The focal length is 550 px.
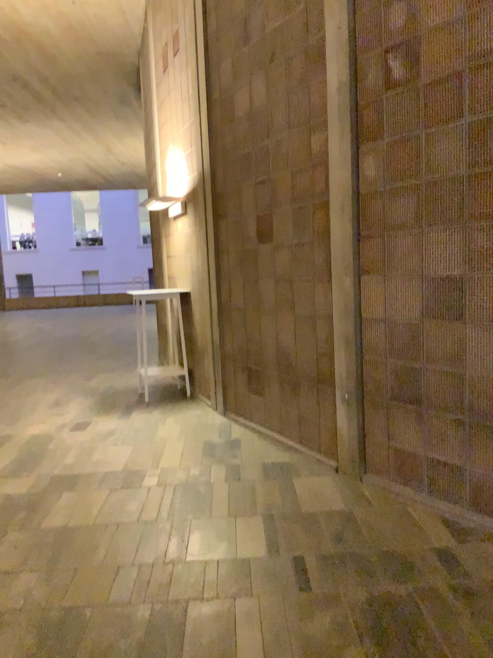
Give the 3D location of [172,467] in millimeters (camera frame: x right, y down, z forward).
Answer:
(-533, 1060, 3975)

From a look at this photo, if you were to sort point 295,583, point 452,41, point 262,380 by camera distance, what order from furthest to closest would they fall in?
point 262,380 > point 452,41 > point 295,583

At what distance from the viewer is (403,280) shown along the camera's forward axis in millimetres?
3096

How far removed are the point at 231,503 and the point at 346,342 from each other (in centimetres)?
123

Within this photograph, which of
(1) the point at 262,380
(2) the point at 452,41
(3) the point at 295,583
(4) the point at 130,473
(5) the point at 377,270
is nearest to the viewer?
(3) the point at 295,583

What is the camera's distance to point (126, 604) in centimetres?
237

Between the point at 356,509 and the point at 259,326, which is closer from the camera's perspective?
the point at 356,509

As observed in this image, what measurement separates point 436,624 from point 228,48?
431 centimetres

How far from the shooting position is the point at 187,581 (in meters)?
2.52

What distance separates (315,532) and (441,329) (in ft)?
4.19

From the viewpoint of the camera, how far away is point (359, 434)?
349 centimetres

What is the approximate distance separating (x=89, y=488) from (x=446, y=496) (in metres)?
2.23

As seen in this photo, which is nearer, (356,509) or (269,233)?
(356,509)

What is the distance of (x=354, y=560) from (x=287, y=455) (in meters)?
1.56

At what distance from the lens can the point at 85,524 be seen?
10.2 ft

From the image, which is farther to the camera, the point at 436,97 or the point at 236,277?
the point at 236,277

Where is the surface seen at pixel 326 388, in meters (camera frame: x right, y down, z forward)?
(0.55, 0.45, 3.73)

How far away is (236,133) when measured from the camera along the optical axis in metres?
4.49

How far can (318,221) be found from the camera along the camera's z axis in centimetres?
364

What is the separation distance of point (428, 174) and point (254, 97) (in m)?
1.87

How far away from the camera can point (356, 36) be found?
10.4 feet

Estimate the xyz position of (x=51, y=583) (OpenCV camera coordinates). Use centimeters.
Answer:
(-90, 122, 255)

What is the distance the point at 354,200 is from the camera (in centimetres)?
335
